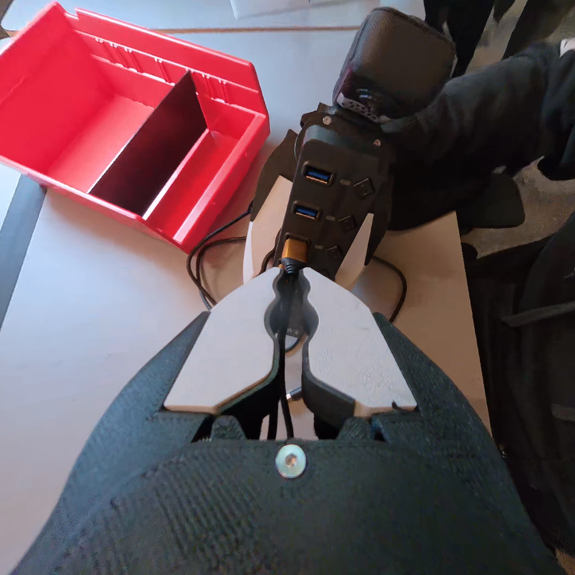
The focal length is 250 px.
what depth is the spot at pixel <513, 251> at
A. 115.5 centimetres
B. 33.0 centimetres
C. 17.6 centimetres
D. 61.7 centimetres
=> B
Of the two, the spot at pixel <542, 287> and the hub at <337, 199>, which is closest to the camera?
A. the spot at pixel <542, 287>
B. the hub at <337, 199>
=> B
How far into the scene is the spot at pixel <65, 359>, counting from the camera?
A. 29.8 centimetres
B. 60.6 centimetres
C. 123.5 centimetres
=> A
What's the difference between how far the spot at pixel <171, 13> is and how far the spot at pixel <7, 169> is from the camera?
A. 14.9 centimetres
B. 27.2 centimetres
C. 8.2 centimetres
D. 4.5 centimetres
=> C
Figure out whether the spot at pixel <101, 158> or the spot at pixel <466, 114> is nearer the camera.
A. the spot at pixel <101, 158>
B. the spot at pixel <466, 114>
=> B
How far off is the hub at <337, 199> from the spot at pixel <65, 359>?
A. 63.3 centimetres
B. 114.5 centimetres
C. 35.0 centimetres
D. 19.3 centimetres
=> C
